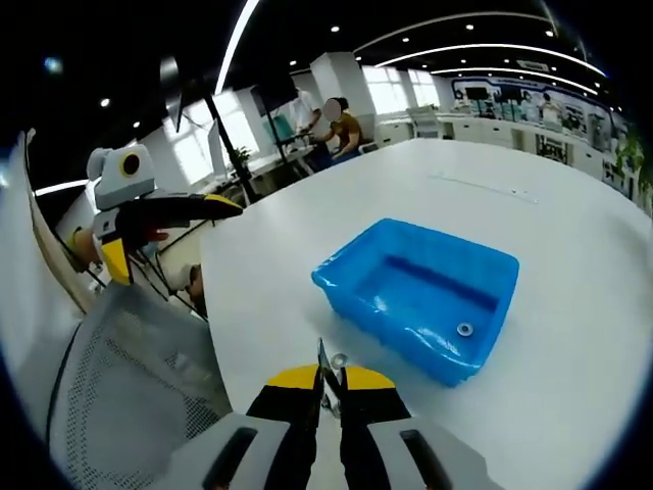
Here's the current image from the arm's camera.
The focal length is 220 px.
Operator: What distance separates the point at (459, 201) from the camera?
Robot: 342 millimeters
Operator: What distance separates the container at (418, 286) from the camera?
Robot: 218 millimeters
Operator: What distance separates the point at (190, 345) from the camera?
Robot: 215 millimeters
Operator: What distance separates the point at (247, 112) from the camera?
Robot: 3162 millimeters
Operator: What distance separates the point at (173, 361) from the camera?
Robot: 178 millimeters
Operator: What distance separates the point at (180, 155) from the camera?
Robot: 2826 millimeters
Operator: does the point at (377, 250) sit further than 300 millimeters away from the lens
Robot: no
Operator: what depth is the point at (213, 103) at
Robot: 618 millimeters
